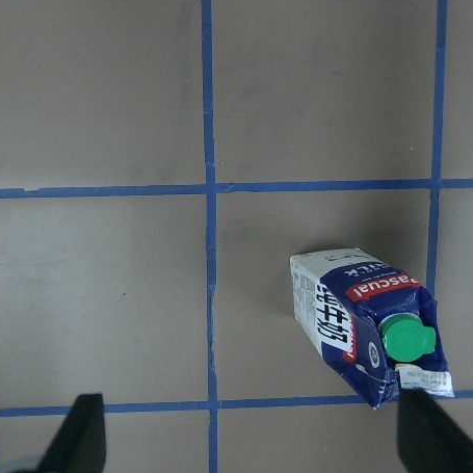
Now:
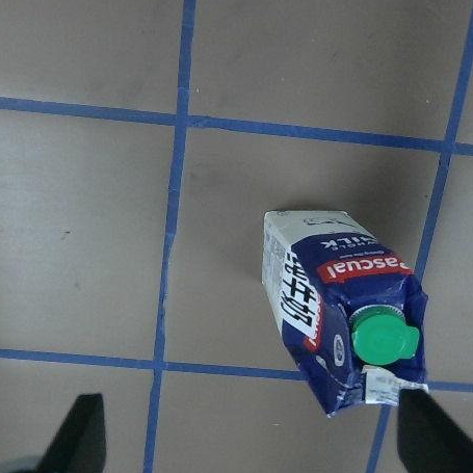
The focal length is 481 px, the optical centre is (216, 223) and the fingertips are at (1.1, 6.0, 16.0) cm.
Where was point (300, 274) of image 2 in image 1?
[331, 301]
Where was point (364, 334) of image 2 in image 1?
[391, 338]
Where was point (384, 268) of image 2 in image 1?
[398, 284]
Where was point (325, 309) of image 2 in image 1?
[357, 322]
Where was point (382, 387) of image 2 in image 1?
[413, 379]
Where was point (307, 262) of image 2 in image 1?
[335, 289]
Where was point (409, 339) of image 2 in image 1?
[428, 337]
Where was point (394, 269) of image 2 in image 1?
[407, 284]
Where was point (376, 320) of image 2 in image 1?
[399, 325]
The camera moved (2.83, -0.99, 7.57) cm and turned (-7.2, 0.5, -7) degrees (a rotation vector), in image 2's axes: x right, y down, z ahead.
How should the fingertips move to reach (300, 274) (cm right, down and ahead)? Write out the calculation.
Same point in image 1: (331, 301)
Lens distortion: small
With the camera's turn undone = (331, 301) rotated by (7.2, -0.5, 7) degrees = (318, 253)
Shift in y = 253 - 274 = -21 px
Pixels from centre = 253 - 223 = 30 px
Depth = (focal length · move down - pixels from centre · move ahead) / shift = (481 · (-0.99) - 30 · 7.57) / (-21) = (-476.19 - 227.1) / (-21) = -703.29 / (-21) = 33.5 cm
Right of the camera = (x - centre x) · depth / focal length = (300 - 216) · 33.5 / 481 = 5.9 cm
Down from the camera = (y - centre y) · depth / focal length = (274 - 223) · 33.5 / 481 = 3.6 cm
From the fingertips = (right, down, depth) - fingertips = (5.9, 3.6, 33.5) - (1.1, 6.0, 16.0) = (4.8, -2.4, 17.5) cm
Between the fingers? no
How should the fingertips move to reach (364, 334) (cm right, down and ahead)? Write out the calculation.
Same point in image 1: (391, 338)
Lens distortion: small
With the camera's turn undone = (391, 338) rotated by (7.2, -0.5, 7) degrees = (371, 295)
Shift in y = 295 - 334 = -39 px
Pixels from centre = 295 - 223 = 72 px
Depth = (focal length · move down - pixels from centre · move ahead) / shift = (481 · (-0.99) - 72 · 7.57) / (-39) = (-476.19 - 545.04) / (-39) = -1021.23 / (-39) = 26.2 cm
Right of the camera = (x - centre x) · depth / focal length = (364 - 216) · 26.2 / 481 = 8.1 cm
Down from the camera = (y - centre y) · depth / focal length = (334 - 223) · 26.2 / 481 = 6.0 cm
From the fingertips = (right, down, depth) - fingertips = (8.1, 6.0, 26.2) - (1.1, 6.0, 16.0) = (7.0, 0.0, 10.2) cm
Between the fingers? no
